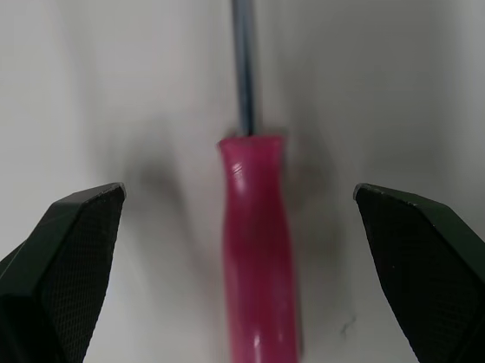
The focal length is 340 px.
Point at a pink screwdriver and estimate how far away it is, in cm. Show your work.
Pixel: (256, 239)
Edge pixels: (224, 170), (281, 166)
Apparent size = √((281 − 224)² + (170 − 166)²) = 57 px
Actual size ≈ 1.5 cm
Depth = focal length × actual size ÷ apparent size = 340 × 1.5 ÷ 57 = 8.9 cm
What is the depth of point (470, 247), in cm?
6.1
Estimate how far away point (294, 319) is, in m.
0.090
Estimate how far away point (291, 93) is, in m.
0.095
